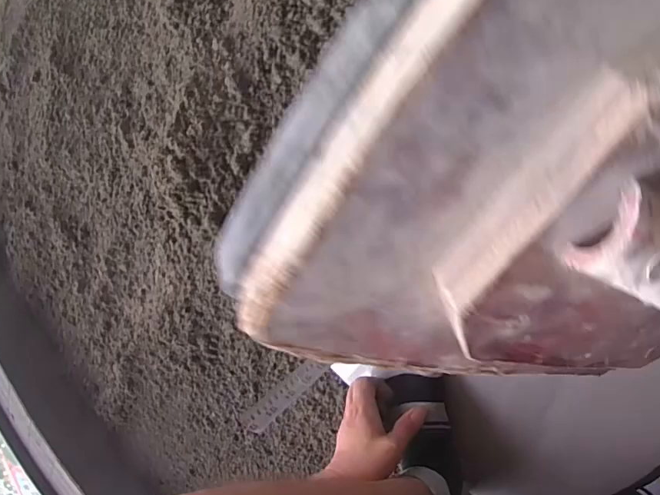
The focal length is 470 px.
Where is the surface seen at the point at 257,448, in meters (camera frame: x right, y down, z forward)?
(-0.125, 0.319, 0.701)

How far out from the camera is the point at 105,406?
34.33 inches

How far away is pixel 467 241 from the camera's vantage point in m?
0.112

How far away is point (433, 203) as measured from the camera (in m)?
0.104

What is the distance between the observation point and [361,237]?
0.106 meters

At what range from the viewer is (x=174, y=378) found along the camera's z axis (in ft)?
2.443

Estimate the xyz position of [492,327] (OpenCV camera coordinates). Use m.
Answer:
(0.041, 0.021, 0.116)

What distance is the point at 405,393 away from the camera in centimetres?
50.6

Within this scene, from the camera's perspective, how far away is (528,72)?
0.081 m

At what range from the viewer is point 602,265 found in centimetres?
8.8

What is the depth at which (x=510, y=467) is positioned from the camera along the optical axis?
502 millimetres
